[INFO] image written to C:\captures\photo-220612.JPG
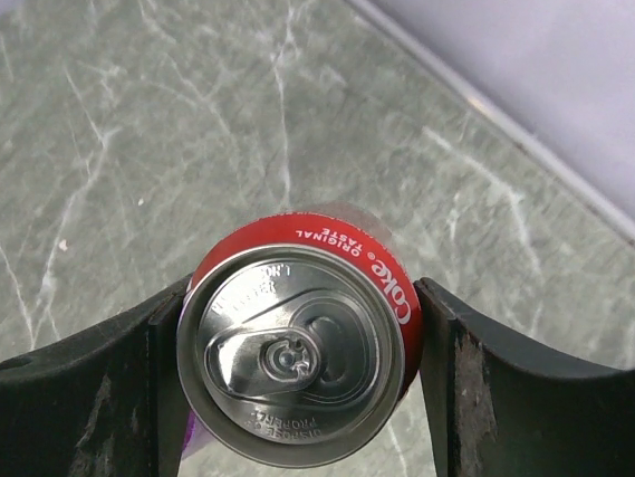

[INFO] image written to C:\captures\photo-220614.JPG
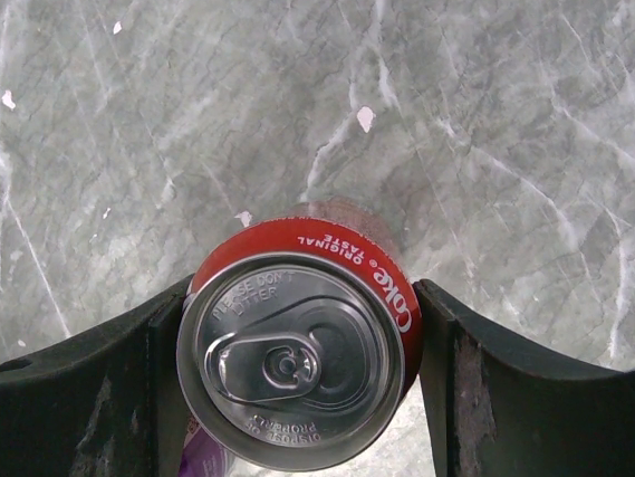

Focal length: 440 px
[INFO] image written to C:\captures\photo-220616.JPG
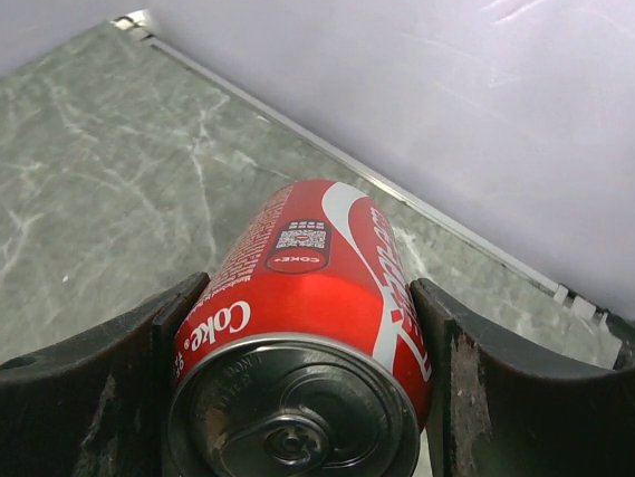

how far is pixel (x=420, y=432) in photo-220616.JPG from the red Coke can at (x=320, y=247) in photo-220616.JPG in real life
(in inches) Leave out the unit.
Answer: 2.0
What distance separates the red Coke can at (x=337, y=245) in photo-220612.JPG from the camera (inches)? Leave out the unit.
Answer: 4.4
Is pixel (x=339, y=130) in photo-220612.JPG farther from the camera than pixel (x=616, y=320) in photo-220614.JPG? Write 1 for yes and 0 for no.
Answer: 1
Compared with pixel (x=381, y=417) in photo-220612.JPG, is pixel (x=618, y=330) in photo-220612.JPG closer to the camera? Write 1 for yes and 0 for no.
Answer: 0
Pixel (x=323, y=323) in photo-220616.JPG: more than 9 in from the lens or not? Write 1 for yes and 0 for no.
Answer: 0
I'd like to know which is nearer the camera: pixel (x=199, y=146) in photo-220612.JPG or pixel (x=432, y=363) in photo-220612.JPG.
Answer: pixel (x=432, y=363) in photo-220612.JPG
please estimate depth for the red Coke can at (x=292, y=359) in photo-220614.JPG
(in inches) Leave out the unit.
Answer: 4.3
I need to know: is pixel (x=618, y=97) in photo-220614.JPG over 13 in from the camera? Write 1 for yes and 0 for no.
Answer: 0
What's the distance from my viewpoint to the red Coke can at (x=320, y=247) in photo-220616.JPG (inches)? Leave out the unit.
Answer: 4.6
